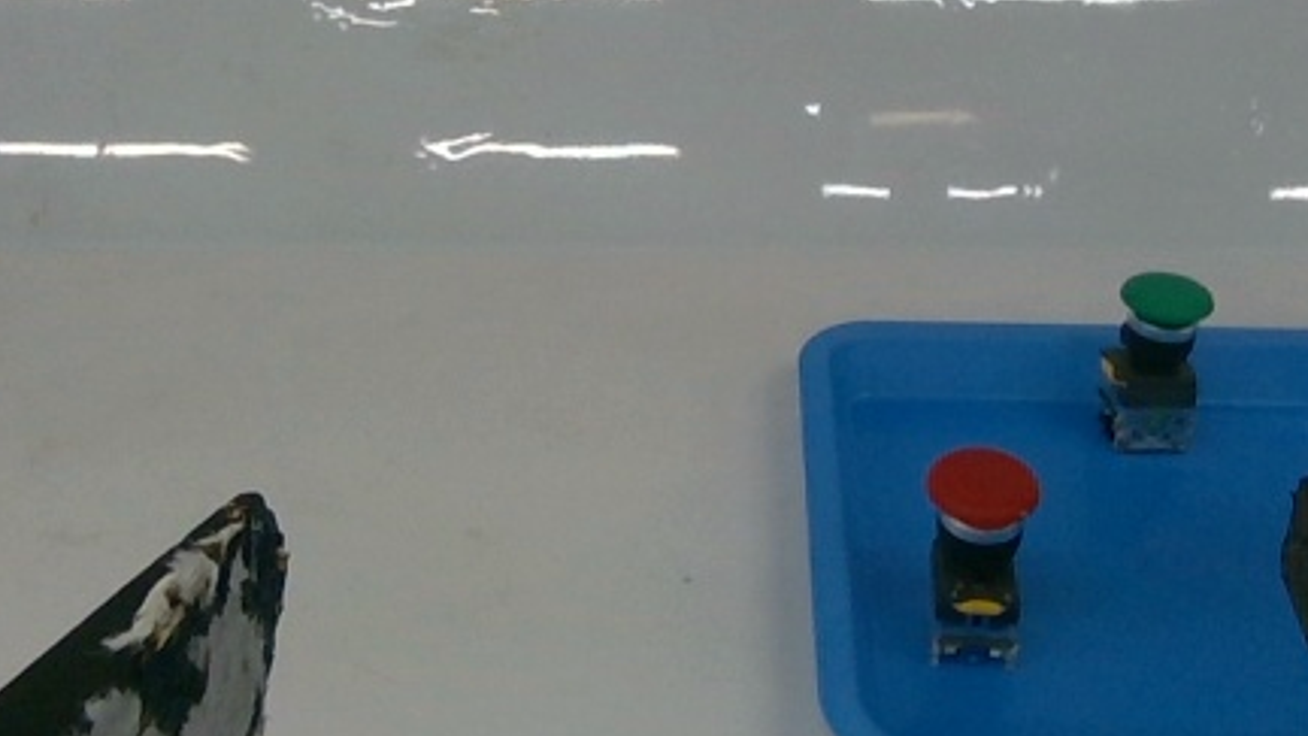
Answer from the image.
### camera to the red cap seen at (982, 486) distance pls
It's 413 mm away.

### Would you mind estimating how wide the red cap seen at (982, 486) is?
Close to 37 mm.

